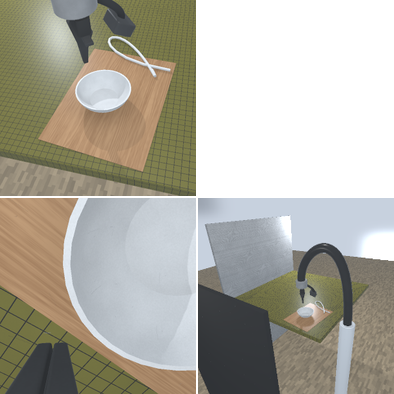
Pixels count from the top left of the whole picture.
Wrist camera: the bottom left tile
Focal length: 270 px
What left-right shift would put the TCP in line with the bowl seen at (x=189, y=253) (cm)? Right 6.2cm.
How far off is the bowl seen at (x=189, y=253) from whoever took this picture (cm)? About 14.0cm.
